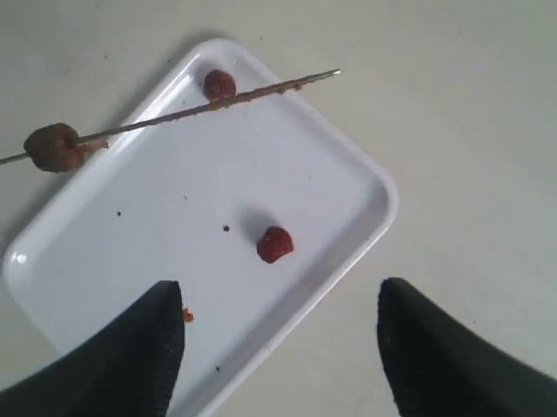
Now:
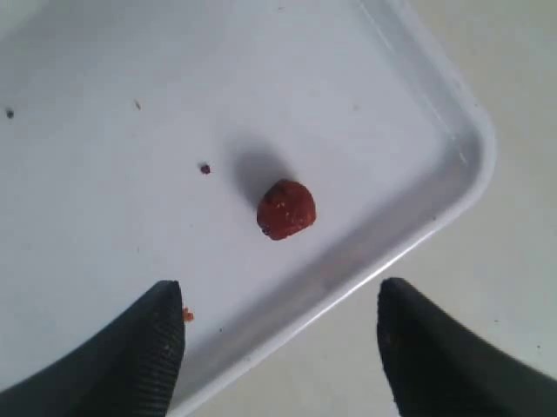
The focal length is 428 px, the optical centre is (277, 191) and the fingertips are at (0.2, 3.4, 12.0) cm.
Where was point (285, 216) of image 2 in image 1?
[272, 245]
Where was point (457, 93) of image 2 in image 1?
[362, 159]
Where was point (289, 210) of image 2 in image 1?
[273, 241]
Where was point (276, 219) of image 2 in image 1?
[267, 248]
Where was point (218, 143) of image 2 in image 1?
[232, 212]
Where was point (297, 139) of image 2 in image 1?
[278, 202]
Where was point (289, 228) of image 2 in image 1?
[276, 253]
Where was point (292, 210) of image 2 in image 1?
[275, 241]
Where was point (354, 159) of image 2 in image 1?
[314, 209]
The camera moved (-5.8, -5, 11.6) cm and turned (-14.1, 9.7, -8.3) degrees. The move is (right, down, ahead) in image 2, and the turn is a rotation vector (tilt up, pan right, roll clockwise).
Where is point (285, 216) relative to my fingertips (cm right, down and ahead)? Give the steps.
Match in image 1: (272, 245)
Lens distortion: small
With the camera's turn undone = (272, 245) rotated by (14.1, -9.7, 8.3) degrees = (198, 133)
Shift in x = 198 - 285 = -87 px
Pixels from centre = 198 - 277 = -79 px
Depth = (focal length × move right - pixels from centre × move ahead) / shift = (428 × (-5.8) - (-79) × 11.6) / (-87) = (-2482.4 - (-916.4)) / (-87) = -1566 / (-87) = 18.0 cm
Right of the camera = (x - centre x) × depth / focal length = (285 - 277) × 18.0 / 428 = 0.3 cm
Down from the camera = (y - centre y) × depth / focal length = (216 - 191) × 18.0 / 428 = 1.1 cm
From the fingertips = (right, down, depth) - fingertips = (0.3, 1.1, 18.0) - (0.2, 3.4, 12.0) = (0.1, -2.3, 6.0) cm
Between the fingers? no
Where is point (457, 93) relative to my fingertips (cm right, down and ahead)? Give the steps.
Match in image 1: (362, 159)
Lens distortion: small
With the camera's turn undone = (362, 159) rotated by (14.1, -9.7, 8.3) degrees = (302, 59)
Shift in x = 302 - 457 = -155 px
Pixels from centre = 302 - 277 = 25 px
Depth = (focal length × move right - pixels from centre × move ahead) / shift = (428 × (-5.8) - 25 × 11.6) / (-155) = (-2482.4 - 290) / (-155) = -2772.4 / (-155) = 17.9 cm
Right of the camera = (x - centre x) × depth / focal length = (457 - 277) × 17.9 / 428 = 7.5 cm
Down from the camera = (y - centre y) × depth / focal length = (93 - 191) × 17.9 / 428 = -4.1 cm
From the fingertips = (right, down, depth) - fingertips = (7.5, -4.1, 17.9) - (0.2, 3.4, 12.0) = (7.3, -7.5, 5.9) cm
Between the fingers? no
